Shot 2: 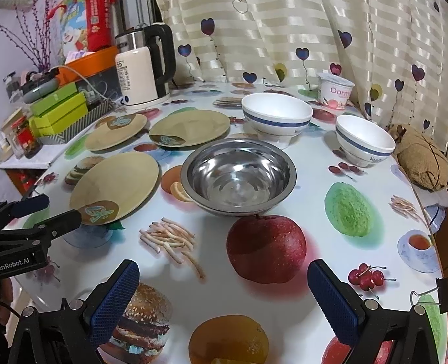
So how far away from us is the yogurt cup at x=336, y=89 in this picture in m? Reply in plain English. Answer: Roughly 0.440m.
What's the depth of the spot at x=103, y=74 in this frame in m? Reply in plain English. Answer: It's roughly 0.552m from the lens.
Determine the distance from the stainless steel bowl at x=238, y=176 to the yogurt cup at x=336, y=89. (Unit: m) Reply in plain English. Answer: 0.416m
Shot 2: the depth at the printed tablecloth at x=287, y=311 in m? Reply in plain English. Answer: Its depth is about 0.141m.
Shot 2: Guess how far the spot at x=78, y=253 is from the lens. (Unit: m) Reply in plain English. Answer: 0.188m.
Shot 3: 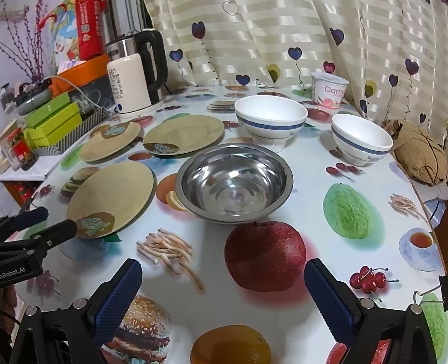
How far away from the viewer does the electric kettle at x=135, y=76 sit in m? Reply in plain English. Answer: Approximately 0.445m.
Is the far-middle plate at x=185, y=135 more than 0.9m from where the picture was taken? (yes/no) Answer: No.
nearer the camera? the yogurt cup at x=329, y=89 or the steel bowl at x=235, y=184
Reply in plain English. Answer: The steel bowl is closer.
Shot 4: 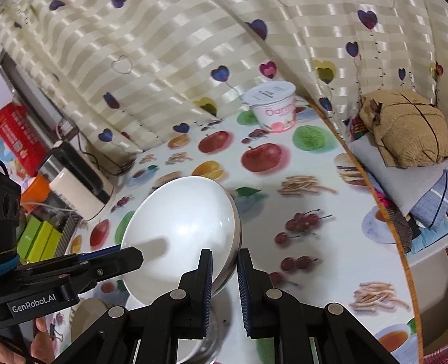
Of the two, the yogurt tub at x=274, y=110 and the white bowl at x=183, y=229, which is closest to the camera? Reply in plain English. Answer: The white bowl is closest.
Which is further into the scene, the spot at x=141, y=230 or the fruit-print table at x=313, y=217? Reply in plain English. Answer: It's the fruit-print table at x=313, y=217.
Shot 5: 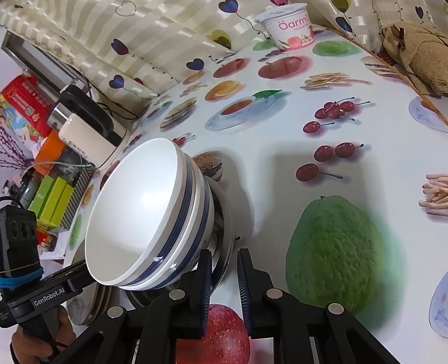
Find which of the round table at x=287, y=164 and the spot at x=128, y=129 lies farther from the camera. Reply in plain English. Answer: Farther: the spot at x=128, y=129
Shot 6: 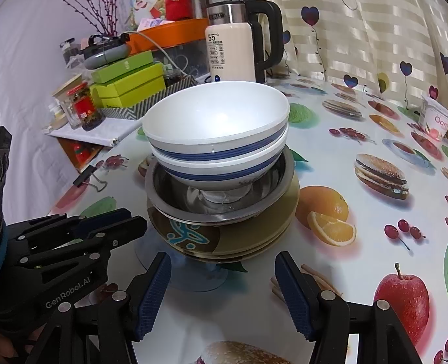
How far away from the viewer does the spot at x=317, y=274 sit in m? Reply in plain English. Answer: Its depth is about 0.147m.
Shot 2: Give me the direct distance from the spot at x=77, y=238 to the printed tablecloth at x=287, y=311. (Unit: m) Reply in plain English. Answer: Roughly 0.261m in a straight line.
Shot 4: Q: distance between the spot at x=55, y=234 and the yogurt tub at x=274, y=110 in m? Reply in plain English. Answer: Somewhere around 0.744m.
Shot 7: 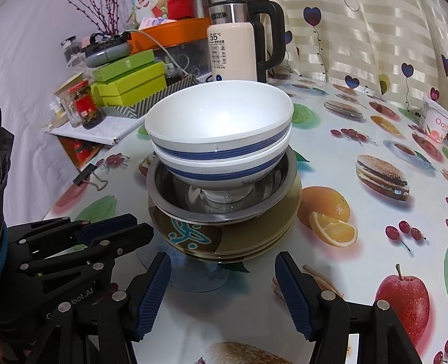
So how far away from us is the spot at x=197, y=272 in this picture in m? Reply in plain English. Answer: Depth: 0.164m.
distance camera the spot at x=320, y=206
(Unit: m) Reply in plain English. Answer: It's 0.198m away.
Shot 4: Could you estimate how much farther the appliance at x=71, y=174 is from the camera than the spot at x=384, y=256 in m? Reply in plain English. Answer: About 0.230m.
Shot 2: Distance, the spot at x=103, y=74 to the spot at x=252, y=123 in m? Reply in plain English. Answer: ~0.621m
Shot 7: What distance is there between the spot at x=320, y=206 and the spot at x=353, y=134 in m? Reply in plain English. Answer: About 0.195m, straight-line.
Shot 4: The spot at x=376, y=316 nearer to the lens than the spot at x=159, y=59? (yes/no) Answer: Yes.
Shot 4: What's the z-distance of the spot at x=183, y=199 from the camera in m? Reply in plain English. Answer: Somewhere near 0.179m.
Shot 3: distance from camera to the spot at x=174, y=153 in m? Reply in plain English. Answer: The spot at x=174, y=153 sits about 0.301m away.
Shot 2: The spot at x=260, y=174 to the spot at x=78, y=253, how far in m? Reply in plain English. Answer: Roughly 0.253m in a straight line.
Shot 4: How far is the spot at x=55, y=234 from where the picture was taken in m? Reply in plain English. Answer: Estimated at 0.482m.
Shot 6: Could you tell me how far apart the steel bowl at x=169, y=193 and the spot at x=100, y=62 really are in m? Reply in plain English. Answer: 0.484m or so.
